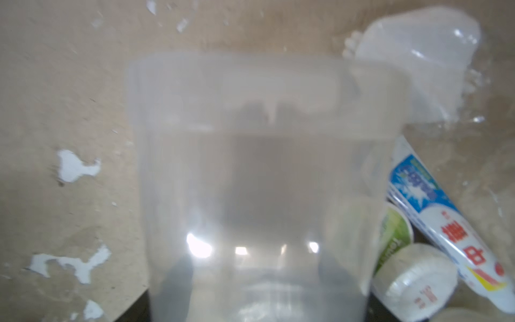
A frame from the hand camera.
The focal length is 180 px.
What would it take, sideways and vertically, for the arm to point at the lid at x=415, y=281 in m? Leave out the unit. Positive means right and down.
[+0.090, +0.016]
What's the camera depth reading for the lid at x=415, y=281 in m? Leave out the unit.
0.103
